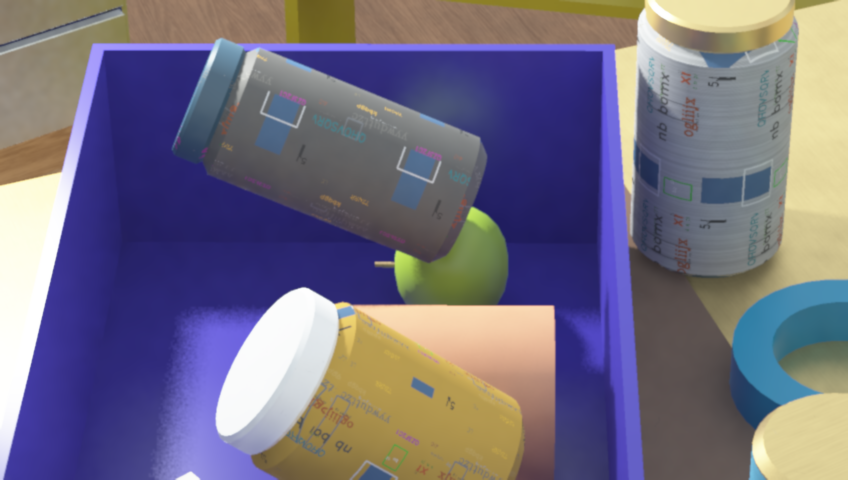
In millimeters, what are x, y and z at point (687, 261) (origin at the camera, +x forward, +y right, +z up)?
(1353, 134, -11)

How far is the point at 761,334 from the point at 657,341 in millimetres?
59

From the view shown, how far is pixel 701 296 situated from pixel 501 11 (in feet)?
6.721

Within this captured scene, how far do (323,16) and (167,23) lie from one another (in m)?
0.990

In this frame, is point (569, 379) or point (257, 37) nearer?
point (569, 379)

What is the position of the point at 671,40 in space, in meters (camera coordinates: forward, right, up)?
(1.291, 0.120, 0.097)

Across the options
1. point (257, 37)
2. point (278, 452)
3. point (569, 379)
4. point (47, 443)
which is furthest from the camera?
point (257, 37)

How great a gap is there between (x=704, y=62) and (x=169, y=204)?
0.953 feet

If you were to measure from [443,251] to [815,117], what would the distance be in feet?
1.062

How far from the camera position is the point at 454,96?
1.335m

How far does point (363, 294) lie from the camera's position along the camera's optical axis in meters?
1.351

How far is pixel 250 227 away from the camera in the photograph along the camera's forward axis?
1385 millimetres

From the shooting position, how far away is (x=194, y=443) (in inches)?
49.46

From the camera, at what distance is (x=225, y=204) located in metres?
1.376

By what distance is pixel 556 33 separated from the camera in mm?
3329

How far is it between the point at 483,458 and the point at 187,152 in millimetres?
253

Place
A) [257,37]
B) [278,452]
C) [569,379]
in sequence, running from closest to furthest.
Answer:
[278,452] < [569,379] < [257,37]

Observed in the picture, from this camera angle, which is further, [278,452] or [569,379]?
[569,379]

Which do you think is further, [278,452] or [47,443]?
[47,443]

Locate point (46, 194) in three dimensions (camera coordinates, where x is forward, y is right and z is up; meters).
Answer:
(1.435, -0.203, 0.025)

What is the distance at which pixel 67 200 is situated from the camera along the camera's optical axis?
3.990 feet

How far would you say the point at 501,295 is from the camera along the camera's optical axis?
1.315m

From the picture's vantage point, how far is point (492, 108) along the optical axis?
133.9 cm
